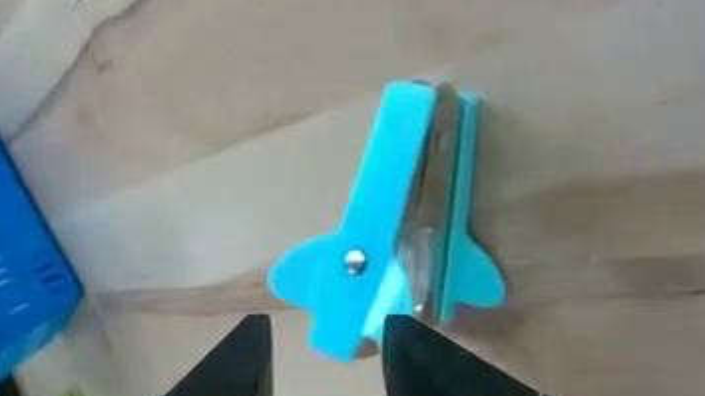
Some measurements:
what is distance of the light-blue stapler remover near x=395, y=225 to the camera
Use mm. ~123 mm
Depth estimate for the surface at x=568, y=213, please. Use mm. ~134 mm
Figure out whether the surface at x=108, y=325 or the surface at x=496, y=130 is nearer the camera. the surface at x=496, y=130
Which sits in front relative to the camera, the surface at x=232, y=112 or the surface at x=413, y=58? the surface at x=413, y=58
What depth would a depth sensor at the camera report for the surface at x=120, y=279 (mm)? ~298 mm
